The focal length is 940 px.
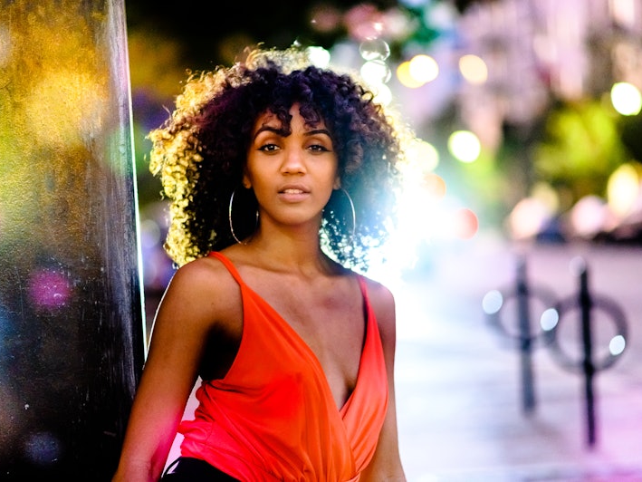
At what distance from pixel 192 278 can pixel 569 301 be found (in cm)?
751

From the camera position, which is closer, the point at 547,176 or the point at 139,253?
the point at 139,253

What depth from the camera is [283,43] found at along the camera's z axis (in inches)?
292

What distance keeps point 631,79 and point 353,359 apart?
4722 centimetres

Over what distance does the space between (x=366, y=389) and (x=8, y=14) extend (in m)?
1.19

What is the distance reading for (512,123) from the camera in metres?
63.6

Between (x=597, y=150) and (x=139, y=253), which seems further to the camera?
(x=597, y=150)

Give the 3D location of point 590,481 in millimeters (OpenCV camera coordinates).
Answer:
(1716, 1529, 5934)

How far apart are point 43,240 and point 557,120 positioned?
5058cm

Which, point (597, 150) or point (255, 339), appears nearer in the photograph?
point (255, 339)

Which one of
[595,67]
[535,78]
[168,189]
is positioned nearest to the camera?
[168,189]

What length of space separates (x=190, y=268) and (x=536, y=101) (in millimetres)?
65672

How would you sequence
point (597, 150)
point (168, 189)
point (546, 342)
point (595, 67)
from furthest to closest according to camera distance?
point (595, 67), point (597, 150), point (546, 342), point (168, 189)

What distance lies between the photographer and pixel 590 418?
677 cm

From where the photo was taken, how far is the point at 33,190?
2064 millimetres

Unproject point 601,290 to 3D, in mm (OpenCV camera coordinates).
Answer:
(5315, 934, 17662)

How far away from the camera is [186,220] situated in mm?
2656

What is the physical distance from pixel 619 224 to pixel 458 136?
44.0ft

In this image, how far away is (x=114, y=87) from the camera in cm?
217

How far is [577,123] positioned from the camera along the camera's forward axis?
155 feet

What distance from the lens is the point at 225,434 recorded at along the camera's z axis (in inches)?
83.3

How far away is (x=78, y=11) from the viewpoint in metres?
2.12

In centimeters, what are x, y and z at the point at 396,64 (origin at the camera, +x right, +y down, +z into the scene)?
(77, -180, 954)
